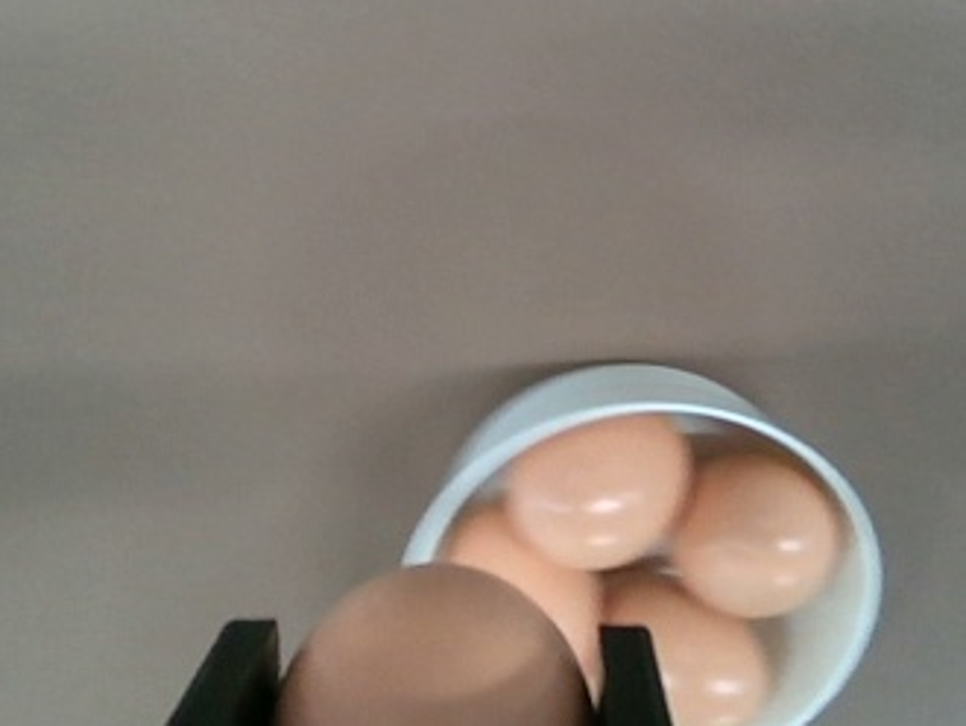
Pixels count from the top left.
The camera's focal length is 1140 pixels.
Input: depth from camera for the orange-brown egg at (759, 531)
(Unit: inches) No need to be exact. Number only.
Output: 11
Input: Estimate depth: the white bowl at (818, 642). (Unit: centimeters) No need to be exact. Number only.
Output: 29
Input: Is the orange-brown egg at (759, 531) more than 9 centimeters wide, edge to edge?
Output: No
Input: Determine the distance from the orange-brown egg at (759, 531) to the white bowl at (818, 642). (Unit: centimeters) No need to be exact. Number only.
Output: 4
